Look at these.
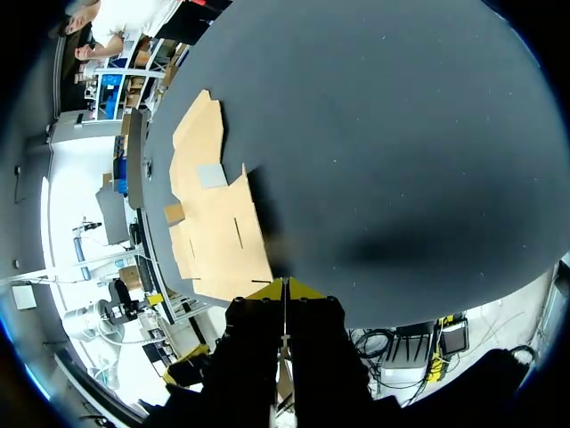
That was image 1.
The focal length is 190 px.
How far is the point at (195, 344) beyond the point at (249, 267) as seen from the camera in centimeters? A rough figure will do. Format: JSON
{"value_cm": 210}

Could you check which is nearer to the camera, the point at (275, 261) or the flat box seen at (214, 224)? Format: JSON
{"value": "point at (275, 261)"}

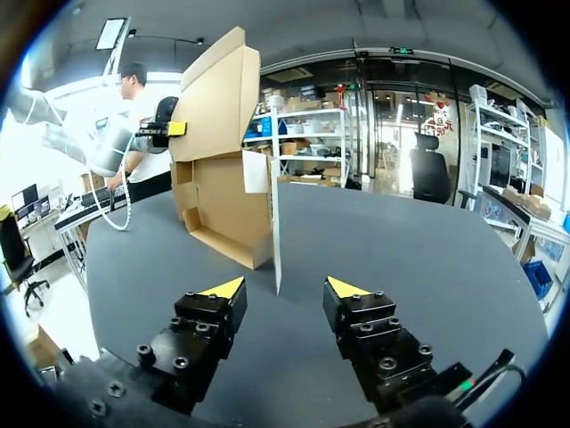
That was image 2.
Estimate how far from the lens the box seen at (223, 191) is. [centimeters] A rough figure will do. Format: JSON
{"value_cm": 29}

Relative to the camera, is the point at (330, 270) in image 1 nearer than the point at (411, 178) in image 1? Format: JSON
{"value": false}

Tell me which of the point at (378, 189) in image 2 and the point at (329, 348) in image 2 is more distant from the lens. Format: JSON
{"value": "point at (378, 189) in image 2"}

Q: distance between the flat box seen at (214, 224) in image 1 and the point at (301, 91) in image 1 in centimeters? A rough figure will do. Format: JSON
{"value_cm": 24}

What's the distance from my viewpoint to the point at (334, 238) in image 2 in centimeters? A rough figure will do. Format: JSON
{"value_cm": 30}

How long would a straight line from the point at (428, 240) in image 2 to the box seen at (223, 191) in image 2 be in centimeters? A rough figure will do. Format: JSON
{"value_cm": 36}

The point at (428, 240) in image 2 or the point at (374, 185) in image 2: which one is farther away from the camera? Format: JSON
{"value": "point at (374, 185) in image 2"}

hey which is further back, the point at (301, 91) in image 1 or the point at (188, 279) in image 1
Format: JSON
{"value": "point at (188, 279) in image 1"}

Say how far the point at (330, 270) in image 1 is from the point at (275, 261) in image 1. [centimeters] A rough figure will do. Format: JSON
{"value_cm": 7}

